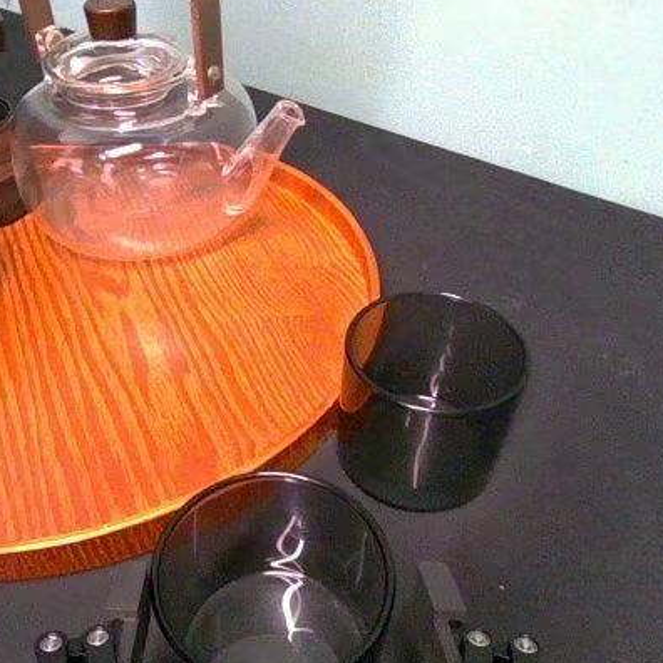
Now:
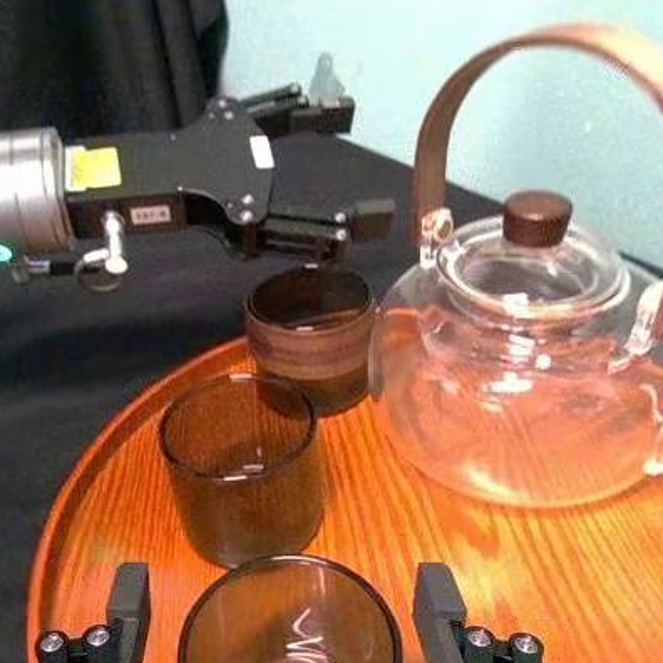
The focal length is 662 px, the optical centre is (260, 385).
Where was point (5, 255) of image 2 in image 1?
out of view
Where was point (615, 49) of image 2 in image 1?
out of view
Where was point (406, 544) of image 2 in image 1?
[58, 300]
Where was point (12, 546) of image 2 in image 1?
out of view
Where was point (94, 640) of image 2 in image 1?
on the gripper
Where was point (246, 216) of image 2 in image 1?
out of view
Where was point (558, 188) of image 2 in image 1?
hidden
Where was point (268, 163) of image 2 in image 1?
out of view
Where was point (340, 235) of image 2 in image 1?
out of view
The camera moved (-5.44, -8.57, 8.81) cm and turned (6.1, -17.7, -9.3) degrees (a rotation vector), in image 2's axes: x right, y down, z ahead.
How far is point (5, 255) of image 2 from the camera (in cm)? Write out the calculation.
In image 1: out of view, so can't triangulate
Estimated depth ≈ 30.5 cm
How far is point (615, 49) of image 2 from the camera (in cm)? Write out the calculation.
In image 1: out of view, so can't triangulate
Estimated depth ≈ 22.2 cm
